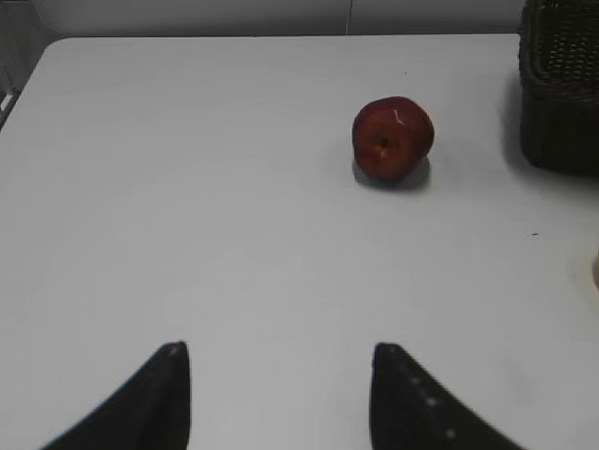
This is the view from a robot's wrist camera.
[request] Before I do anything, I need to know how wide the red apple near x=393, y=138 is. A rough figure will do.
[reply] 7 cm
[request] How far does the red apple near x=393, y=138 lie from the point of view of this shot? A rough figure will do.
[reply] 46 cm
